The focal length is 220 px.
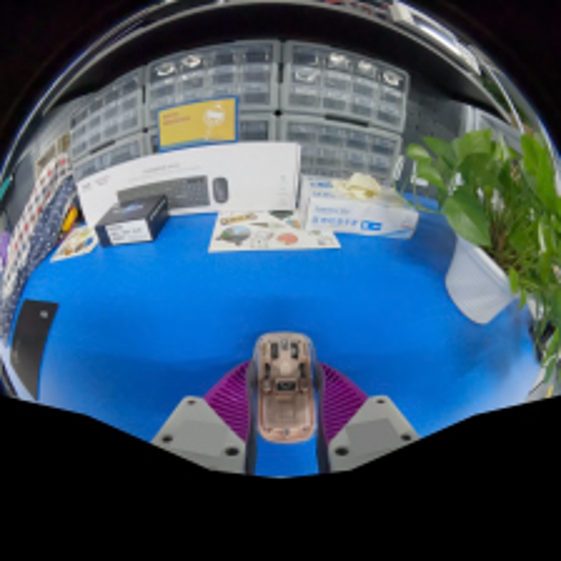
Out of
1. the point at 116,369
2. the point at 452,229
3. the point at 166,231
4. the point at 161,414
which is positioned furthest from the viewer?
the point at 452,229

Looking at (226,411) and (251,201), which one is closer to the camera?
(226,411)

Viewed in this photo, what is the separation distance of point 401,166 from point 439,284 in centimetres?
47.2

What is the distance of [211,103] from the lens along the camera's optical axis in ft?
0.869

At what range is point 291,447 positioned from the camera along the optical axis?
0.473 feet

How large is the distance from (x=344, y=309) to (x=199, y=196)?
0.339 metres

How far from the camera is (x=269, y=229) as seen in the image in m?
0.377

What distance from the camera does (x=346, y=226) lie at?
37.1 cm

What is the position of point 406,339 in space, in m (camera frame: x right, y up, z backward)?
(0.151, -0.071, -0.225)

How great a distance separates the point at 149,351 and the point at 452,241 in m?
0.627

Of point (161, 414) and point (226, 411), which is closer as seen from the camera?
point (226, 411)

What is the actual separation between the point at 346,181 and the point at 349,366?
30.2 centimetres

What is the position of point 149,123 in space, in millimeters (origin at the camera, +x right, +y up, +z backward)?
(-283, 333, -306)

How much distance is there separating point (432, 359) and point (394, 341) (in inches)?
2.28

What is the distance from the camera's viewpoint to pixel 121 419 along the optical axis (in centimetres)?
13.6

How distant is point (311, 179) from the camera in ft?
1.277

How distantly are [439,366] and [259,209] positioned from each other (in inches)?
16.09

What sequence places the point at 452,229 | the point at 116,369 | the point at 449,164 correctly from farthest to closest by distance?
1. the point at 452,229
2. the point at 449,164
3. the point at 116,369

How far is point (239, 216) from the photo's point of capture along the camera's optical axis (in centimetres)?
40.7

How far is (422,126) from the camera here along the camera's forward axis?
448 millimetres

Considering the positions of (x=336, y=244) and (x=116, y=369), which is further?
(x=336, y=244)

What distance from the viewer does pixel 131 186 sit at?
347 millimetres

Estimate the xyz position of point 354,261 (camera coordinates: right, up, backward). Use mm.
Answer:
(113, 28, -324)
